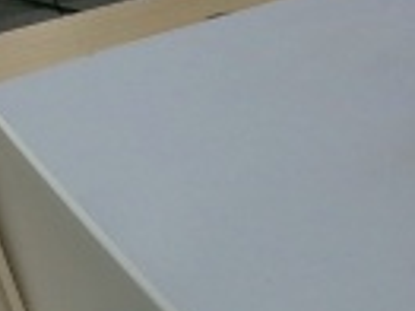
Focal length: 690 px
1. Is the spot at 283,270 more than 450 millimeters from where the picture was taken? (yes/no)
No
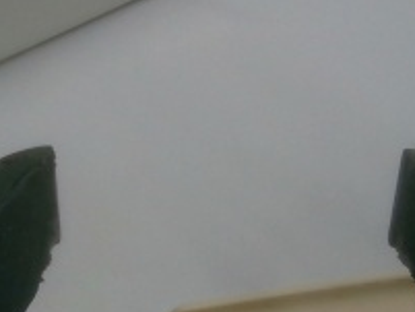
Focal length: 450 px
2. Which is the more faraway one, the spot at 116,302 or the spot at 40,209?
The spot at 116,302
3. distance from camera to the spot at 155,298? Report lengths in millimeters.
215 millimeters
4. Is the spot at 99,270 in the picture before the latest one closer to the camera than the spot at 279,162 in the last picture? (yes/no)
Yes
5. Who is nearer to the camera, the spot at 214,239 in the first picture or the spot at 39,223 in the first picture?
The spot at 39,223 in the first picture
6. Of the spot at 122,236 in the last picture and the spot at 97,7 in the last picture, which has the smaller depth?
The spot at 122,236 in the last picture
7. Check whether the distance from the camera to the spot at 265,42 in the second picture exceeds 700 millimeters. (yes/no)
No
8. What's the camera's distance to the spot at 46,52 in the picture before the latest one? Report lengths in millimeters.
499 millimeters
